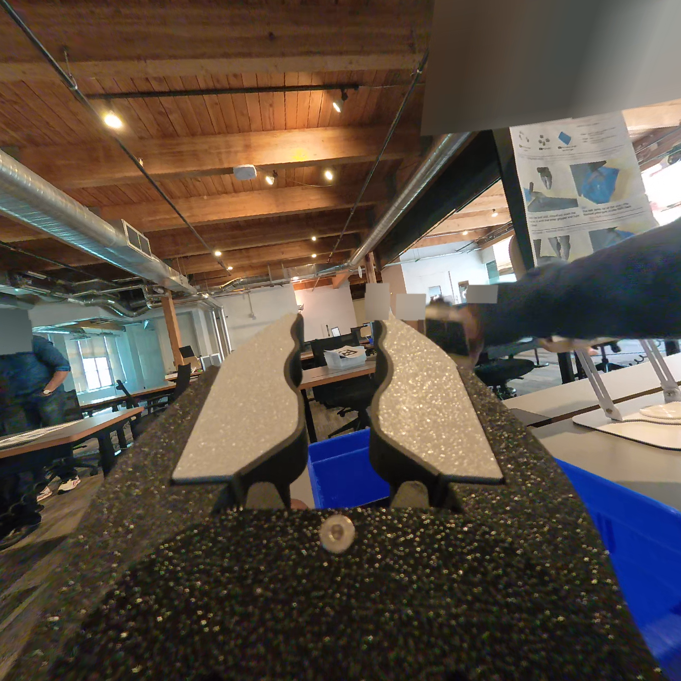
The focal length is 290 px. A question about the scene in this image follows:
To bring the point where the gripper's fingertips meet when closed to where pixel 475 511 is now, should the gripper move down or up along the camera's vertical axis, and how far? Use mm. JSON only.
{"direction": "down", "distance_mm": 45}

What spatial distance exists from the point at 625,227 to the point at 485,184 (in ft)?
11.169

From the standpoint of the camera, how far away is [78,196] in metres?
3.746

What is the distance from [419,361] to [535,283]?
326 mm

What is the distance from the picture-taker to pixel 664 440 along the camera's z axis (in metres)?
0.415

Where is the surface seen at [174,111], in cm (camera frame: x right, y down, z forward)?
(-163.3, -224.7, 280.8)

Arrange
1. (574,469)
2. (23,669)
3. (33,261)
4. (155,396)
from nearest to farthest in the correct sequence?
(23,669), (574,469), (155,396), (33,261)

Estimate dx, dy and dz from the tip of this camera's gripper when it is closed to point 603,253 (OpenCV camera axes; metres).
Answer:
(0.289, -0.084, 0.170)

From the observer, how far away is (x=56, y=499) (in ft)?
9.011

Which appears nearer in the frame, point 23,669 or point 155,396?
point 23,669

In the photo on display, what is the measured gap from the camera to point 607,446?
1.427 ft

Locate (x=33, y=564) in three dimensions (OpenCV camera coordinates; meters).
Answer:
(-1.883, 1.374, 1.752)

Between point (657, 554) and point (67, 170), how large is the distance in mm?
4512

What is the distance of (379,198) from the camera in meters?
4.830

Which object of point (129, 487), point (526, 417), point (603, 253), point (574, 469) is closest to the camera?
point (129, 487)

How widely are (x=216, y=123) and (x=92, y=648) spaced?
4026mm

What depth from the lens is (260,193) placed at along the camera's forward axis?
4471mm

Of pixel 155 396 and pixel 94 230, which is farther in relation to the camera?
pixel 155 396

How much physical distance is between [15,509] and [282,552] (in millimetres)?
3329

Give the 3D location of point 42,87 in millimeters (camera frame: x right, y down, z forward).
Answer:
(-2440, -2071, 2341)

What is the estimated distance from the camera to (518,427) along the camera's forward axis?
72mm

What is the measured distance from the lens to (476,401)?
79 mm

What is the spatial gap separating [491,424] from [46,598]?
7.892ft

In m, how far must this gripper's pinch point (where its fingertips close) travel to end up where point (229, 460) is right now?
0.091

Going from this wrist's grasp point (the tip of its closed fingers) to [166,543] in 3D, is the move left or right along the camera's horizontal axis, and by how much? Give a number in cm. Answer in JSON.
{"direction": "left", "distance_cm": 2.9}

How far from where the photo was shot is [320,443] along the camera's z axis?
40.1cm

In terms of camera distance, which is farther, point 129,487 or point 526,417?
point 526,417
